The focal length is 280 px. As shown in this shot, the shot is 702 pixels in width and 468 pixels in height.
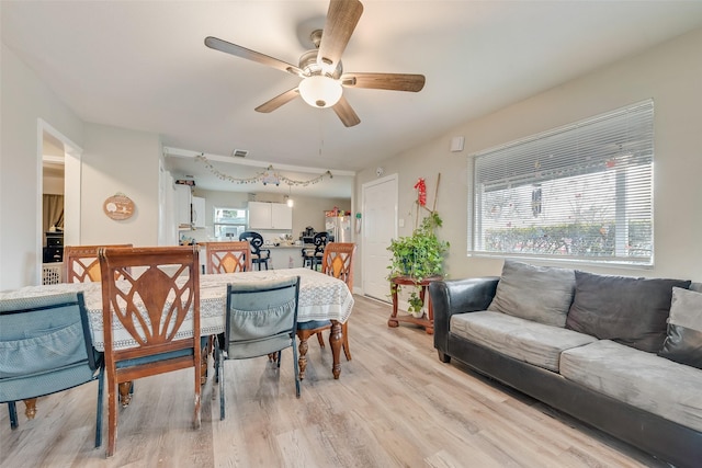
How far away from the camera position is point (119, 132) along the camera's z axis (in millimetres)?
3348

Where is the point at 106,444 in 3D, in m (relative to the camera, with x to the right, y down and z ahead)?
(-1.29, 1.12, 1.49)

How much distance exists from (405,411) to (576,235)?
2.04 m

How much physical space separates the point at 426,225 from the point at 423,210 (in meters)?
0.24

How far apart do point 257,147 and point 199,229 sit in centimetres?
440

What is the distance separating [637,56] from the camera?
2.04 m

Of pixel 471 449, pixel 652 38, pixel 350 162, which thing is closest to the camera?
pixel 471 449

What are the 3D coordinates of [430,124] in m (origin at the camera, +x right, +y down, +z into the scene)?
(0.93, -1.28, 3.29)

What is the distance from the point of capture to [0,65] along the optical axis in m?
1.90

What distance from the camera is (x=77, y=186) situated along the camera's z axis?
3162 millimetres

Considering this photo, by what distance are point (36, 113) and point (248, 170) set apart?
3113 mm

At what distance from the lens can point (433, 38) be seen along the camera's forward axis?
1868mm

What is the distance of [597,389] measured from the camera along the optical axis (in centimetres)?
150

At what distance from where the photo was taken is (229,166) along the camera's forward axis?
504 centimetres

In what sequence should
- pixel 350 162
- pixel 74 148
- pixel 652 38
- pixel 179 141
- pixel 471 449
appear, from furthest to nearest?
pixel 350 162, pixel 179 141, pixel 74 148, pixel 652 38, pixel 471 449

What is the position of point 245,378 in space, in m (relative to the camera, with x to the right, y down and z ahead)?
(-0.83, 1.14, 2.22)

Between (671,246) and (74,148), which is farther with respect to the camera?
(74,148)

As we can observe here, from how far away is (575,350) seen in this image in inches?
66.2

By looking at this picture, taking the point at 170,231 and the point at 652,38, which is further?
the point at 170,231

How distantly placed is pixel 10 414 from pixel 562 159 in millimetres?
4291

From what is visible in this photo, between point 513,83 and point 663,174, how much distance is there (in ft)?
4.12

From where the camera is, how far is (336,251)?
290 centimetres
